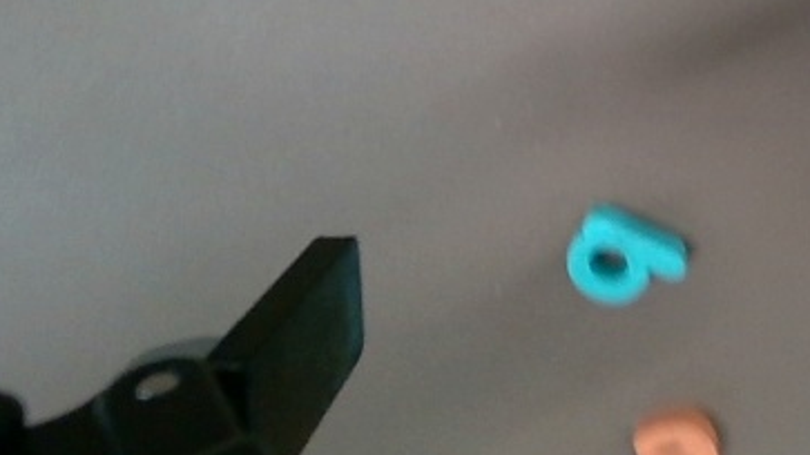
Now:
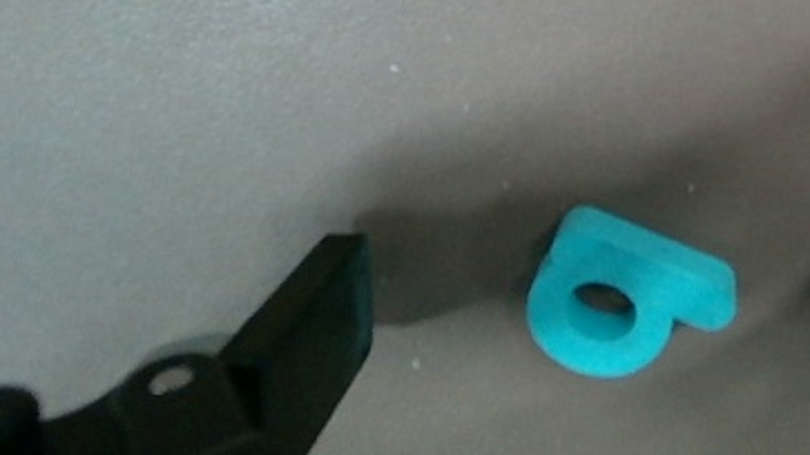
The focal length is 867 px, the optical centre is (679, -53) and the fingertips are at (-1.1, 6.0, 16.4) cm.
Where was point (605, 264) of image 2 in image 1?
[612, 238]
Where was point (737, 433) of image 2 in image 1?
[683, 337]
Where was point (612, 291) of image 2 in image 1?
[615, 252]
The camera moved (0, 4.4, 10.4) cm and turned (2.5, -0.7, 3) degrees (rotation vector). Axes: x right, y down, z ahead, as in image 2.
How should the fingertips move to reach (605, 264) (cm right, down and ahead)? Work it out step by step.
Match in image 1: (612, 238)
Lens distortion: small, but the parallax is too slight for a reliable depth
Estimated depth ≈ 13.7 cm
Right of the camera = (x - centre x) × depth / focal length = (605 - 679) × 13.7 / 867 = -1.2 cm
Down from the camera = (y - centre y) × depth / focal length = (264 - (-53)) × 13.7 / 867 = 5.0 cm
Offset = (right, down, depth) - fingertips = (-1.2, 5.0, 13.7) - (-1.1, 6.0, 16.4) = (-0.1, -1.0, -2.7) cm
Between the fingers? maybe
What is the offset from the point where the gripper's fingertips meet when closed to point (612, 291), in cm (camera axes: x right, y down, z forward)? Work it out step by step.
Match in image 1: (615, 252)
Lens distortion: small, but the parallax is too slight for a reliable depth
Estimated depth ≈ 14.6 cm
Right of the camera = (x - centre x) × depth / focal length = (612 - 679) × 14.6 / 867 = -1.1 cm
Down from the camera = (y - centre y) × depth / focal length = (291 - (-53)) × 14.6 / 867 = 5.8 cm
Offset = (right, down, depth) - fingertips = (-1.1, 5.8, 14.6) - (-1.1, 6.0, 16.4) = (0.0, -0.2, -1.8) cm
Between the fingers? yes
